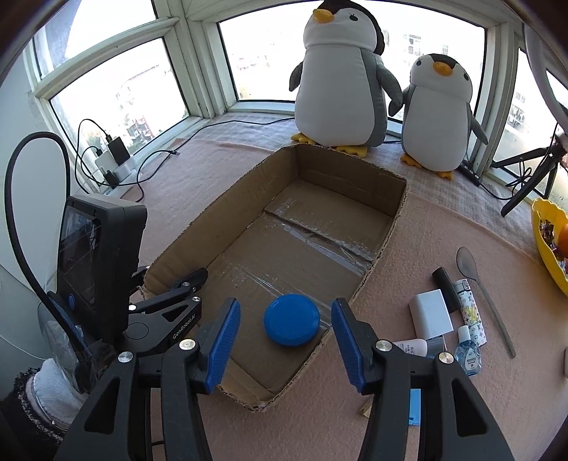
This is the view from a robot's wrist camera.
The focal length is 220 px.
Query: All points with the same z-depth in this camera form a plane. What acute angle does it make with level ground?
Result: About 40°.
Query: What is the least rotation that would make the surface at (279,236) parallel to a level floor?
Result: About 1°.
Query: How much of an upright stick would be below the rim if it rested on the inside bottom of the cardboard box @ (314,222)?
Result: About 56mm.
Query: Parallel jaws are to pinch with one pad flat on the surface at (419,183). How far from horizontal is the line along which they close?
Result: About 90°.
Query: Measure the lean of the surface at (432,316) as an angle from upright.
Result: About 89°.
